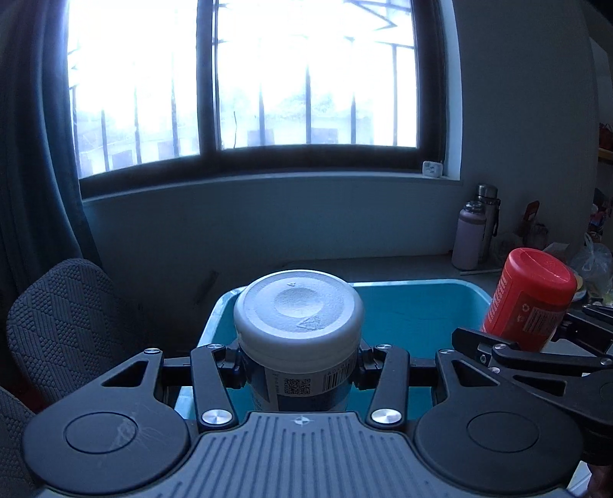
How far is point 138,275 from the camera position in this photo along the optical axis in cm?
81.6

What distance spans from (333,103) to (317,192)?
323mm

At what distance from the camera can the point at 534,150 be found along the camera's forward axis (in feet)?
2.190

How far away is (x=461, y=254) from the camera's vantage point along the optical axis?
73.0 centimetres

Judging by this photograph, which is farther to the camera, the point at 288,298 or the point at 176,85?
the point at 176,85

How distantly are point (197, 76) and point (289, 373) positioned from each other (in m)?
0.878

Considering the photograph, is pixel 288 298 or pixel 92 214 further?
pixel 92 214

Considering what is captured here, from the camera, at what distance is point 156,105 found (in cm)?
72.6

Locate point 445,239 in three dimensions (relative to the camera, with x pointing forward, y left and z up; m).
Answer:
(0.809, -0.434, 0.079)

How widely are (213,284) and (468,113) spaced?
0.923m

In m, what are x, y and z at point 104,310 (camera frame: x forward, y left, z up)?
(0.617, 0.528, -0.119)

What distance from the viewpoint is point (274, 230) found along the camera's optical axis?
0.781 m

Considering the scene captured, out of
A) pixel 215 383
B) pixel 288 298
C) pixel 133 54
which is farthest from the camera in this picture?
pixel 133 54

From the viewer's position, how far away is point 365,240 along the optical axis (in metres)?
0.806

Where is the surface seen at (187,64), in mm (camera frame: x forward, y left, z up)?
(676, 363, 620)

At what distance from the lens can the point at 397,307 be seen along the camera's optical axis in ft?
1.106

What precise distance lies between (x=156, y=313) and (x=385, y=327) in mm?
808

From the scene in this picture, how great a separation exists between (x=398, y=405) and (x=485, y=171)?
2.943 feet

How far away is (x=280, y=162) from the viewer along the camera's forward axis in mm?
840

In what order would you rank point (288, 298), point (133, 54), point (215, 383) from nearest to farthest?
1. point (215, 383)
2. point (288, 298)
3. point (133, 54)

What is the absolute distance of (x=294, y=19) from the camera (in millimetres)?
656

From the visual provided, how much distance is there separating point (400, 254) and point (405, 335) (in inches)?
20.45
